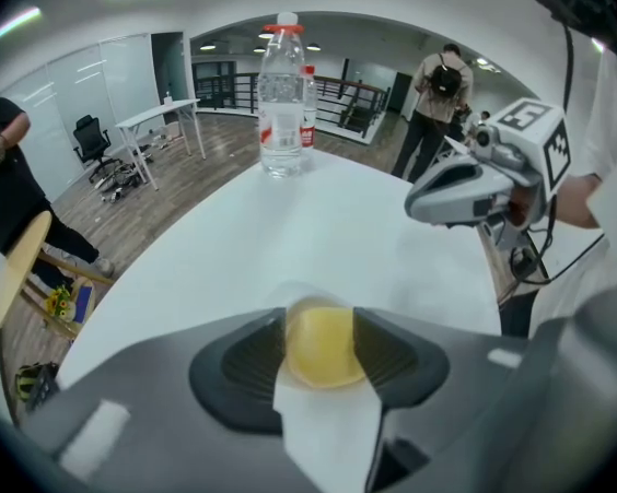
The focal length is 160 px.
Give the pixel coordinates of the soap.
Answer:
(321, 332)

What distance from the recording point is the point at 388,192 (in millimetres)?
344

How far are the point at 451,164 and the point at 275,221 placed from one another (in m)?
0.26

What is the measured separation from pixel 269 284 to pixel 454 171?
0.858 feet

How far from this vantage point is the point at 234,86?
8.736 feet

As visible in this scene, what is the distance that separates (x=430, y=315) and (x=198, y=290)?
12.18 inches

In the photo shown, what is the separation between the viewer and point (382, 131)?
3130mm

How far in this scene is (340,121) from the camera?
2.67 meters

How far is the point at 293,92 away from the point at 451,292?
0.42m

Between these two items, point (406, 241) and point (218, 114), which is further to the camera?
point (218, 114)

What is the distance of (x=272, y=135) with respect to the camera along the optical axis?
24.7 cm

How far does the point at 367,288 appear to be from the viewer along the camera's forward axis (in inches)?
8.31

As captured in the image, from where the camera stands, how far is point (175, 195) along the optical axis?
1.32 metres

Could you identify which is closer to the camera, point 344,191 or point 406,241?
point 406,241

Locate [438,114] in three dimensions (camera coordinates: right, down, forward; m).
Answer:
(1.156, -1.149, 0.938)

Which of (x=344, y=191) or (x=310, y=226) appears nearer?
(x=310, y=226)

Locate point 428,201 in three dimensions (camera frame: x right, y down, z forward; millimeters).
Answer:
(113, -40, 130)

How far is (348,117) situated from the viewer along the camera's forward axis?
8.310 ft
